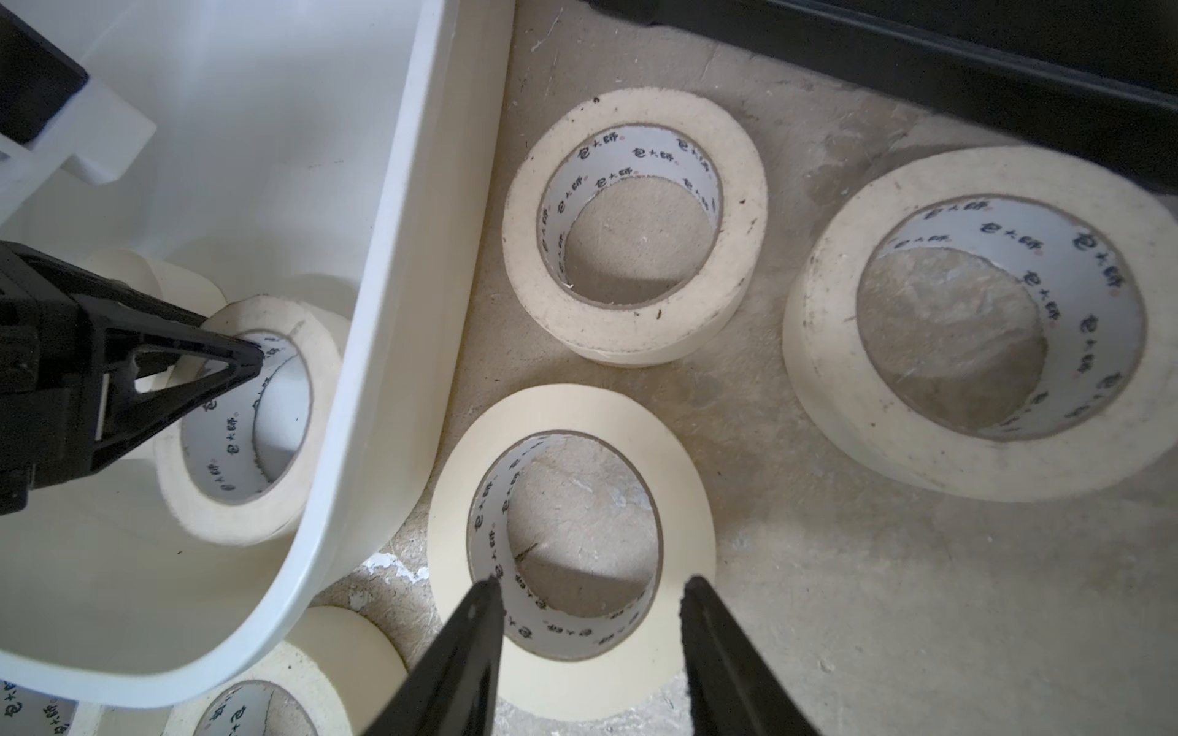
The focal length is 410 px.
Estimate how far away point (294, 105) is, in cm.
28.5
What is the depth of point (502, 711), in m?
0.19
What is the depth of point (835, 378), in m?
0.15
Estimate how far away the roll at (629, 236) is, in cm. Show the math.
Real size ≈ 11.6 cm
Edges: (589, 358), (677, 90)
Size in pixels = √((677 - 589)² + (358 - 90)²) = 282 px
Depth = focal length · real size / size in pixels = 410 · 11.6 / 282 = 16.9 cm
